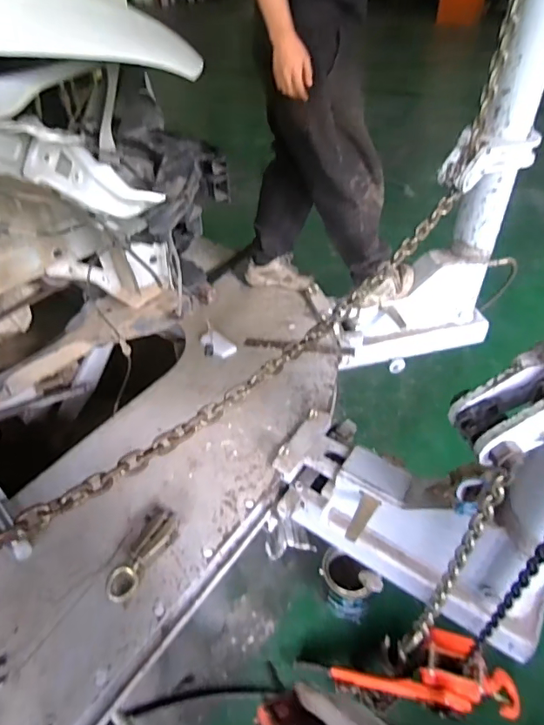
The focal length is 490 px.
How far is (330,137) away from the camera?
4.219 ft

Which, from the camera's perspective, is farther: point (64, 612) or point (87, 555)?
point (87, 555)

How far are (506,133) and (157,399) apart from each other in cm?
125.0

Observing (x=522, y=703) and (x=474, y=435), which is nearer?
(x=474, y=435)

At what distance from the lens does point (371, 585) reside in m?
1.276

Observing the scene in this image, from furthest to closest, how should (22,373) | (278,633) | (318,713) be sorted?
(278,633)
(22,373)
(318,713)

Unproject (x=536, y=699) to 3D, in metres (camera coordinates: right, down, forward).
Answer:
(0.665, 0.843, 1.278)

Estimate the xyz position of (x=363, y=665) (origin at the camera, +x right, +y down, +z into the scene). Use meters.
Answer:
(0.258, 0.851, 1.424)

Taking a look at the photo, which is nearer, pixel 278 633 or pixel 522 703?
pixel 522 703

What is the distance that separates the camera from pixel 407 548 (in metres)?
1.225

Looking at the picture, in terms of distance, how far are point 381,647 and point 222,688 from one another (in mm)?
460

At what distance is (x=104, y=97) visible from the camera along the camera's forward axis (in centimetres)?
90.3

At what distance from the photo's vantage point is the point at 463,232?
1.586 m

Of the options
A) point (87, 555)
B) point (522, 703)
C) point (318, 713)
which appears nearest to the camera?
point (318, 713)

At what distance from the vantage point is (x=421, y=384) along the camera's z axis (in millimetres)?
2147

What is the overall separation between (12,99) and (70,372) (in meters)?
1.452

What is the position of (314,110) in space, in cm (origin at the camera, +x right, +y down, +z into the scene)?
(11.1, -65.2, 123.0)

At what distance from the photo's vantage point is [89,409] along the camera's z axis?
1.848 meters

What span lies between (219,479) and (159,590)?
0.933ft

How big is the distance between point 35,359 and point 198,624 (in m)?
0.957

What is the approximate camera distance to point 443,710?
1216mm

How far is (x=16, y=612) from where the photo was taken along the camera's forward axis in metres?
1.046

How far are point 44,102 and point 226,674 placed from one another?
1.515 metres
